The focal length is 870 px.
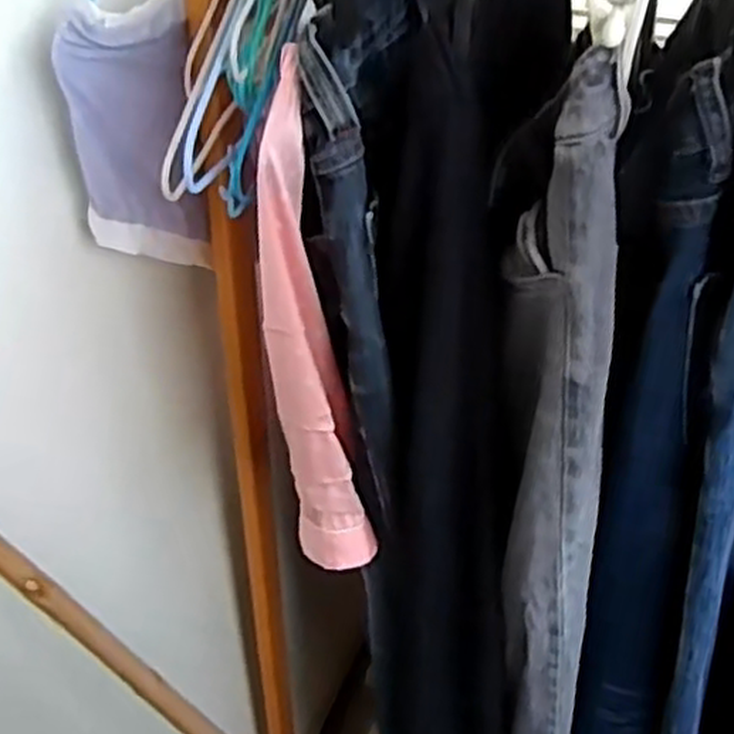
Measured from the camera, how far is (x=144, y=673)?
535 millimetres

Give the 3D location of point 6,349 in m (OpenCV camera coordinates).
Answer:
(-0.259, -0.012, 0.626)

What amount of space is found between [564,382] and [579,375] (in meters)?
0.013

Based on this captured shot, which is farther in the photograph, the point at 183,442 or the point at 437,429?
the point at 183,442

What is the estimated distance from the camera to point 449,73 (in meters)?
0.468

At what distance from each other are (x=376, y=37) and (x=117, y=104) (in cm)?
18.7

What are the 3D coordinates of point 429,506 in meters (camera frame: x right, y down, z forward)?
(0.047, 0.106, 0.655)

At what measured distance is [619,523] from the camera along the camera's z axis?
0.616 metres

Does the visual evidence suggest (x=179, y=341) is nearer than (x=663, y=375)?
No

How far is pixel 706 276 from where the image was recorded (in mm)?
486

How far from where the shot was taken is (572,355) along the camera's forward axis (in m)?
0.525

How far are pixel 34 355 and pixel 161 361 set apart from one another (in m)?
0.138

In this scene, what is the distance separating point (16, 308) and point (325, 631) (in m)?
0.861

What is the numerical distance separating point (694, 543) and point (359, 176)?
32.9 centimetres

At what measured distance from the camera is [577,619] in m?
0.701

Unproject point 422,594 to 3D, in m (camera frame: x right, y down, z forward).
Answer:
(0.046, 0.191, 0.719)

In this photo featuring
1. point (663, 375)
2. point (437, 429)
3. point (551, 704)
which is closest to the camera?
point (663, 375)

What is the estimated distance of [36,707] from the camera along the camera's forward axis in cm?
71.9

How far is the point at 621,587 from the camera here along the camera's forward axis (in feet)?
2.138

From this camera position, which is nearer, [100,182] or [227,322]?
[100,182]

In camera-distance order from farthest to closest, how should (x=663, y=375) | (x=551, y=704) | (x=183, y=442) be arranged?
(x=183, y=442)
(x=551, y=704)
(x=663, y=375)

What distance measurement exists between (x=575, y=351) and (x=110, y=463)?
1.377ft

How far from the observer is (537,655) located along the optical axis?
2.354ft
